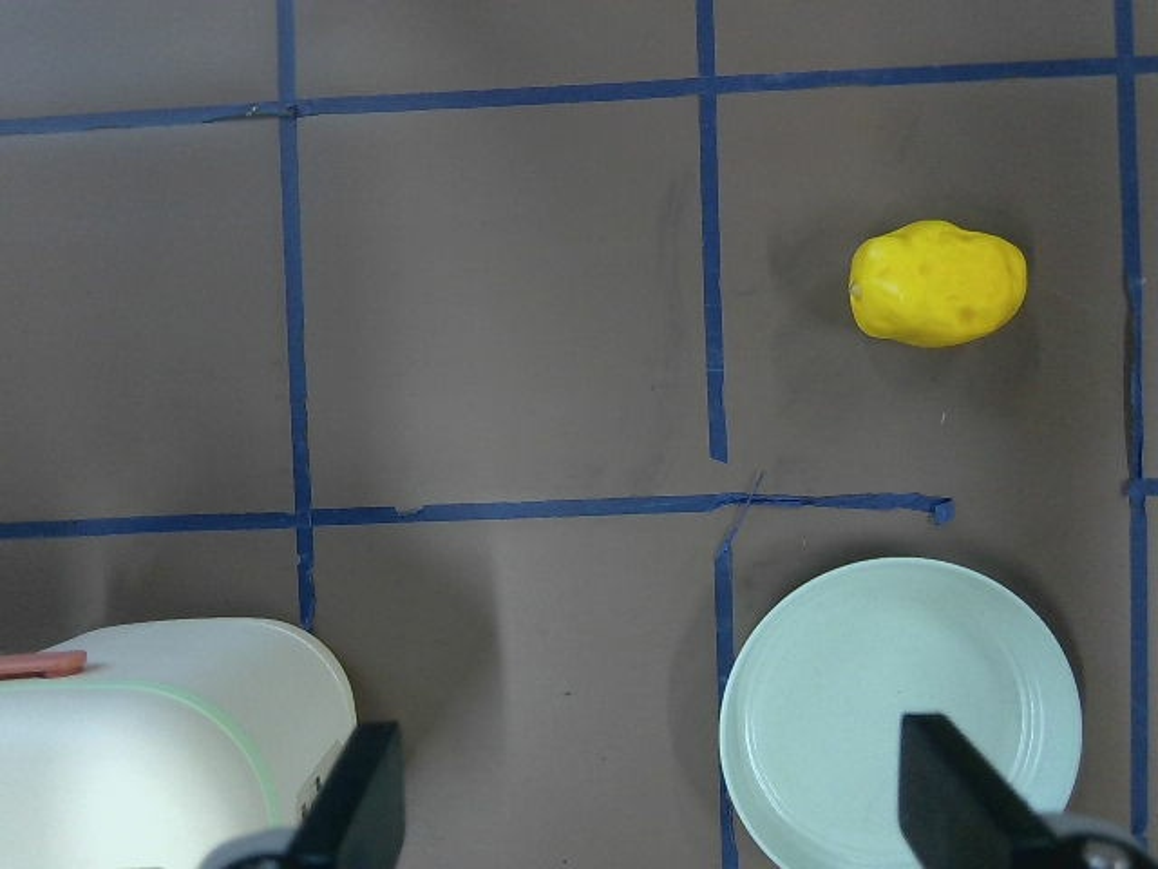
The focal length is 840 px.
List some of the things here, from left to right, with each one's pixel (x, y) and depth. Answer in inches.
- white plate: [815, 701]; 19.0 in
- yellow lemon: [921, 283]; 16.7 in

